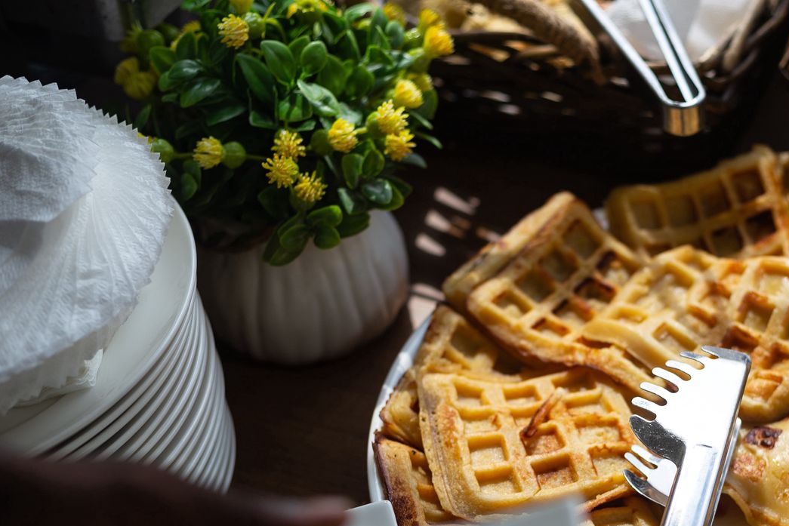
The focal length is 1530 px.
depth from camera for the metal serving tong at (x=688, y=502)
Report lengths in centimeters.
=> Around 68.7 cm
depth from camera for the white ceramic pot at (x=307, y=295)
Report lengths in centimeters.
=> Around 80.3 cm
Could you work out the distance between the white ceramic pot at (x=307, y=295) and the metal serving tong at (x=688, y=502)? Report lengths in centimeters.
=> Around 24.6 cm
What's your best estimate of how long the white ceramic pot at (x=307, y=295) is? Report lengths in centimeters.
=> Around 10.7 cm
